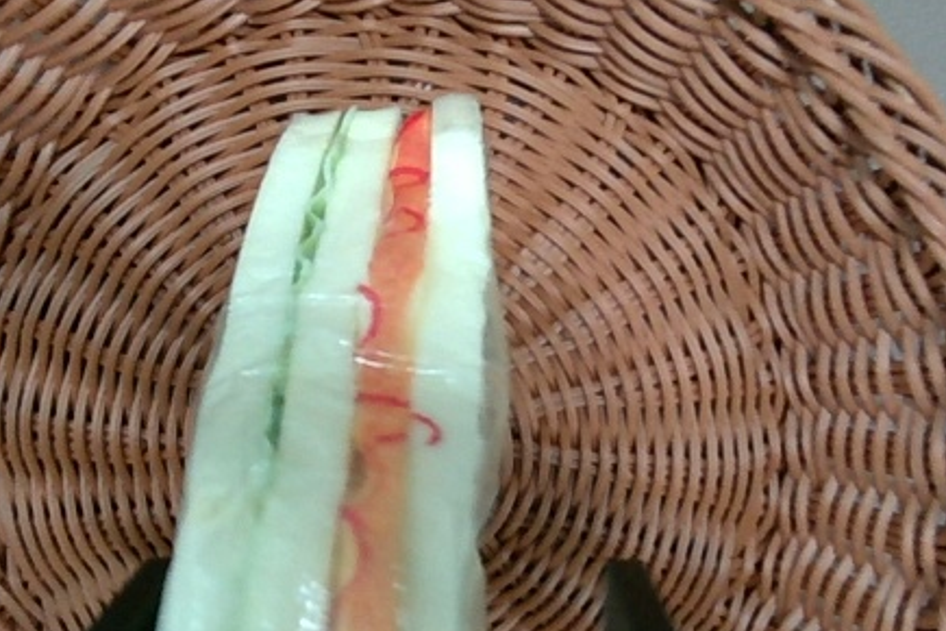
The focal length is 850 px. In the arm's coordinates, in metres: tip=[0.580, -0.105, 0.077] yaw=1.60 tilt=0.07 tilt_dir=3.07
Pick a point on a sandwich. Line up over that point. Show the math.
Sandwich: pixel (362, 434)
Spot straight below the gripper: (402, 583)
Gap right in the picture ≈ -0.005 m
Gap up in the picture ≈ 0.034 m
Picture right, in the arm's axes = (cos(yaw), sin(yaw)) = (cos(1.60), sin(1.60)) = (-0.029, 1.000)
Picture up, in the arm's axes = (-sin(yaw), cos(yaw)) = (-1.000, -0.029)
Move = gap right * picture right + gap up * picture up = -0.005 * (-0.029, 1.000) + 0.034 * (-1.000, -0.029) = (-0.034, -0.006) m
Target = tip + move = (0.580, -0.105) + (-0.034, -0.006) = (0.546, -0.111) m
Length of the move = sqrt((-0.034)^2 + (-0.006)^2) = 0.035 m
Lined up to begin with (within 0.02 m)? 0.035 >= 0.02, so no
